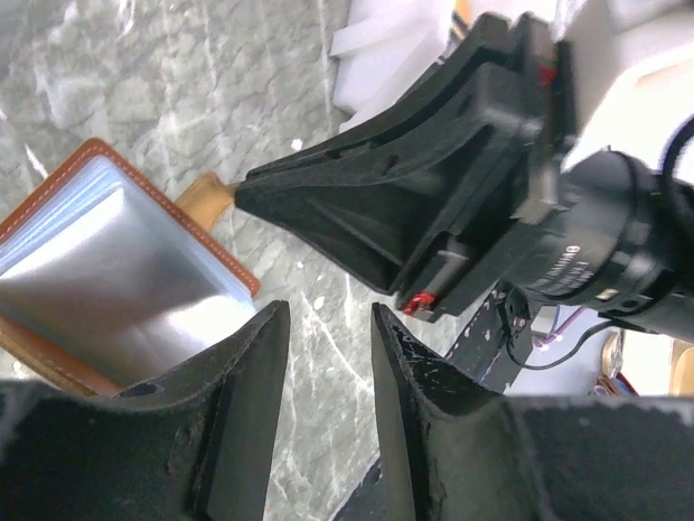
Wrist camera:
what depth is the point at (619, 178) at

Roughly 14.1 cm.

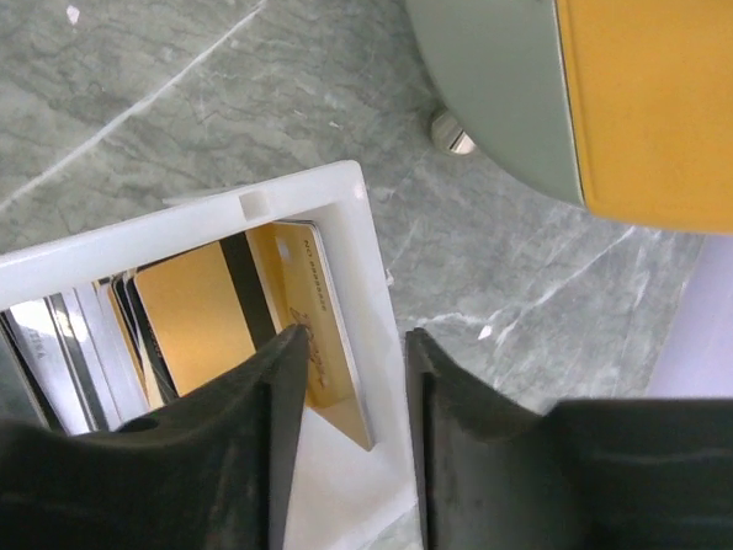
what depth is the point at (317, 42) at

Roughly 20.9 cm.

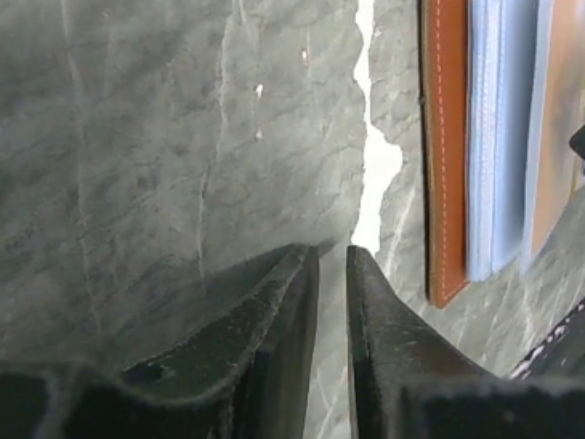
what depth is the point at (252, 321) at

Roughly 10.4 cm.

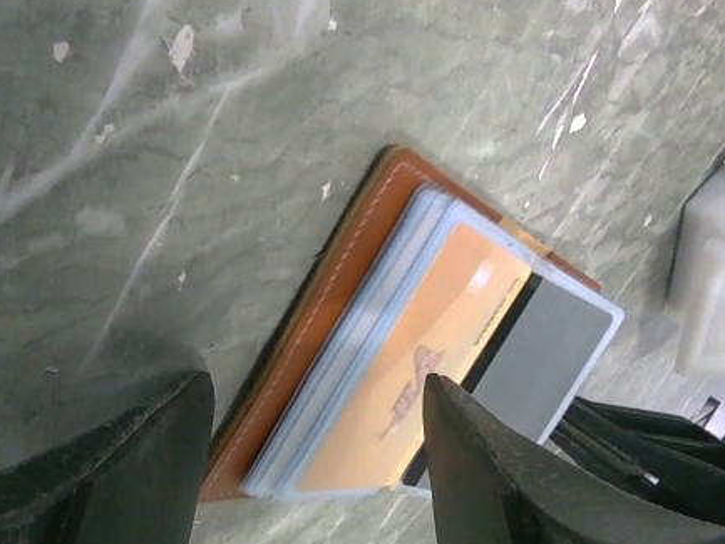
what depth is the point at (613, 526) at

Roughly 6.4 cm.

